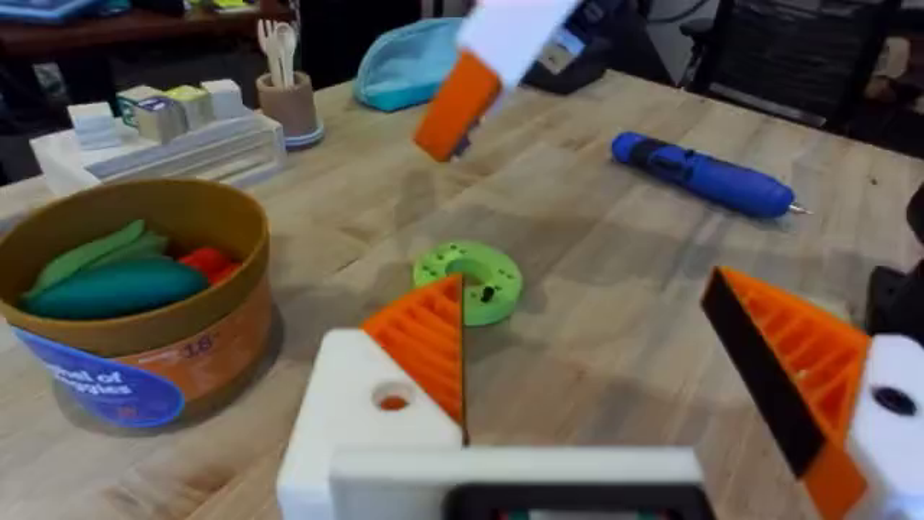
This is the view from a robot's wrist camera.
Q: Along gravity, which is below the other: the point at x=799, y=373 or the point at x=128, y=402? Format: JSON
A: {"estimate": "point at x=128, y=402"}
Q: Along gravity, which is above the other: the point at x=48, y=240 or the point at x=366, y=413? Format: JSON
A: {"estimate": "point at x=366, y=413"}
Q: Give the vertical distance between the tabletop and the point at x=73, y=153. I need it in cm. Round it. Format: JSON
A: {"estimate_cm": 5}
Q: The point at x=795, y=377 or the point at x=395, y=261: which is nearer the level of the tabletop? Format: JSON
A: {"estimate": "point at x=395, y=261"}
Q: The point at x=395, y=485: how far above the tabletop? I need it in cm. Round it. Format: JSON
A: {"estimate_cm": 19}
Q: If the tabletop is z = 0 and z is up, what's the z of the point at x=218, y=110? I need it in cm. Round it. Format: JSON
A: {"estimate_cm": 6}
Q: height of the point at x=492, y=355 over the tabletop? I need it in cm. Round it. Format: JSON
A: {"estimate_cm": 0}
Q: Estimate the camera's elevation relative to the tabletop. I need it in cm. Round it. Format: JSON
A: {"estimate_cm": 28}
